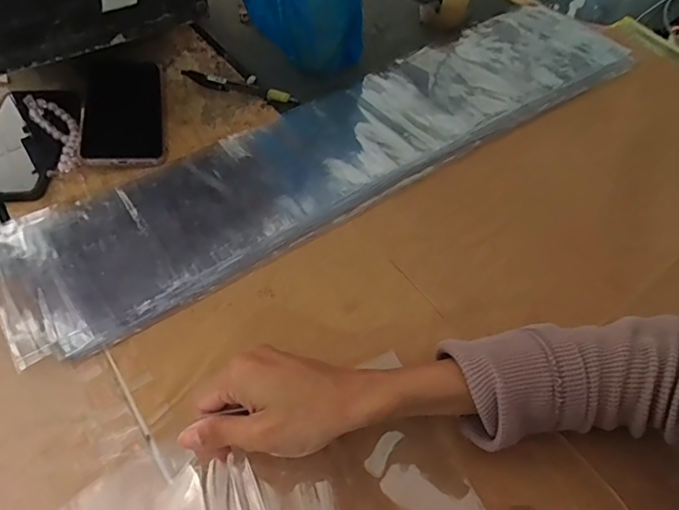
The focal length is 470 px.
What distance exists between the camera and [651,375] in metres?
0.287

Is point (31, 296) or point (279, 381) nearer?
point (279, 381)

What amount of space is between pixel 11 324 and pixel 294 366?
232 mm

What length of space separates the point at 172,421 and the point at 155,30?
0.327m

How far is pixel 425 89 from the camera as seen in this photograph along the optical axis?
1.904 feet

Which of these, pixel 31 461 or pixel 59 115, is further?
pixel 59 115

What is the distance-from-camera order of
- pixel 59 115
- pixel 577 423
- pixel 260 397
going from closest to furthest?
pixel 260 397, pixel 577 423, pixel 59 115

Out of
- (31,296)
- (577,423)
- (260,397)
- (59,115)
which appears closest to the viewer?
(260,397)

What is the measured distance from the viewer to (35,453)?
1.013 feet

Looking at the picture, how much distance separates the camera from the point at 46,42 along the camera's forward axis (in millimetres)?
376

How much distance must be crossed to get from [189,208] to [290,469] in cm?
24.7

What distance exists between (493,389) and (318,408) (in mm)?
105

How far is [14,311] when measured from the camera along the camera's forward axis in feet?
1.182

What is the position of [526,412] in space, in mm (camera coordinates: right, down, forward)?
(114, 96, 285)

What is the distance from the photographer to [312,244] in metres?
0.415

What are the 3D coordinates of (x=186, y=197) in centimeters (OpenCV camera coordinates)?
(-14.2, -5.3, 43.9)

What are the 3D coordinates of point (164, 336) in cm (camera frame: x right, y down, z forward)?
(-13.3, 6.2, 35.8)

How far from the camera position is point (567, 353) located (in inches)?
11.53

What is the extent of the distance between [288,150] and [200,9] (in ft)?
0.481

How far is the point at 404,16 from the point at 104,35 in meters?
0.357

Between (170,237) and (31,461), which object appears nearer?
(31,461)

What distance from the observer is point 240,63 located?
1.881ft

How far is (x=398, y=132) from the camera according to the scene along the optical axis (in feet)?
1.650
